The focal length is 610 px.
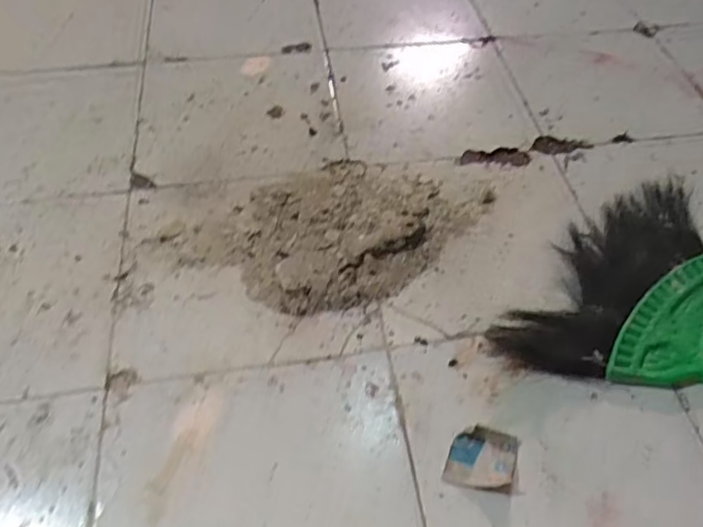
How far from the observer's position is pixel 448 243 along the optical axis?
0.781 m

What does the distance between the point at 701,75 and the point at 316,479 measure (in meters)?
0.934

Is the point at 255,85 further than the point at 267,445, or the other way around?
the point at 255,85

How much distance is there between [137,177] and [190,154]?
8.0 centimetres

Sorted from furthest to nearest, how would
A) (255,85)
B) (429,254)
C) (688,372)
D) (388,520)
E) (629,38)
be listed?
(629,38)
(255,85)
(429,254)
(688,372)
(388,520)

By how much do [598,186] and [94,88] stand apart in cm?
78.8

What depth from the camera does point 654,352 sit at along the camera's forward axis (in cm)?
66.5

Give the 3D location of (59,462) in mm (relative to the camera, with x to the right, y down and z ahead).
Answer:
(-280, 192, 611)

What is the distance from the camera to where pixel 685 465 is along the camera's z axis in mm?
593

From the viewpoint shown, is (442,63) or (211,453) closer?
(211,453)

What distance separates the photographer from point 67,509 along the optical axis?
1.915 ft

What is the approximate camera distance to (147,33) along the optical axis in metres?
1.095

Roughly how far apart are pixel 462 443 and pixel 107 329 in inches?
16.11

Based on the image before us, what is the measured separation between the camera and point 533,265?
0.747m

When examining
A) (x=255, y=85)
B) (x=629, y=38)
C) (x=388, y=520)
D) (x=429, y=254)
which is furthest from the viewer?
(x=629, y=38)

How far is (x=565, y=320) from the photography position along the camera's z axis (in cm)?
68.4

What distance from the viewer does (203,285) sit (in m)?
0.742

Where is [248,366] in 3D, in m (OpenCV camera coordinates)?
(-0.110, 0.111, 0.672)

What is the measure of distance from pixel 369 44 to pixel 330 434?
2.458 feet

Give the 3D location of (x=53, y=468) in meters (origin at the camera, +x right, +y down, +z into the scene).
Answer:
(-0.284, 0.197, 0.609)

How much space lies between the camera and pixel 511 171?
87.8 centimetres

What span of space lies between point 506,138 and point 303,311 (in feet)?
1.419

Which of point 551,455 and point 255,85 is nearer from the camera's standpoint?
point 551,455
